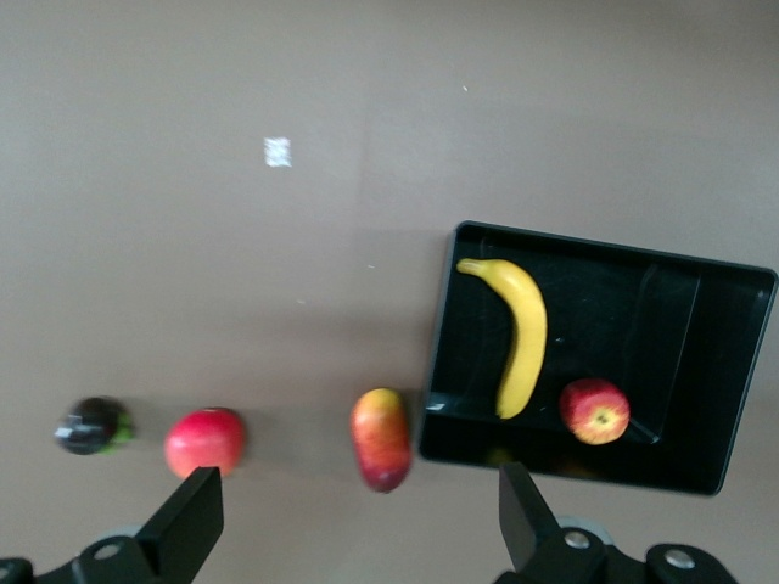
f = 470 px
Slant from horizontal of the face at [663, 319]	1°
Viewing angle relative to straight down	9°
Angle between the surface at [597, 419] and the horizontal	8°
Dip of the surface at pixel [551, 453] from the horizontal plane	87°
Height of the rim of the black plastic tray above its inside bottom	3.8 in
